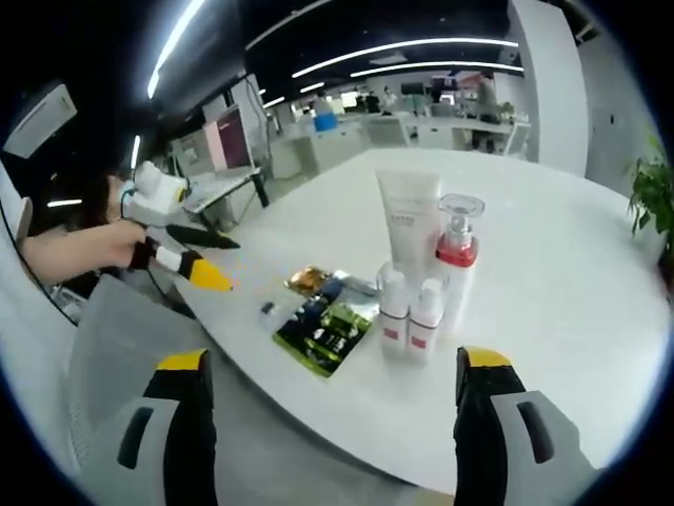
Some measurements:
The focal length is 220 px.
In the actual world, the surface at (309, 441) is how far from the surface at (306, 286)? It's about 24.6 cm.
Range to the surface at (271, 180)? Depth: 376.1 cm.
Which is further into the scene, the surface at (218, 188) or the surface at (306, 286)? The surface at (218, 188), it's more distant.
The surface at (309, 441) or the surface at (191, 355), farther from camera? The surface at (309, 441) is further away.
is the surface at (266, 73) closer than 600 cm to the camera yes
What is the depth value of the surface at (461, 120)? Depth: 226.0 cm.
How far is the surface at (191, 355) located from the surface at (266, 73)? 535.5 cm
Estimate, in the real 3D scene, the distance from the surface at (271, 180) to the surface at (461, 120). Around 326.4 cm, point to point.
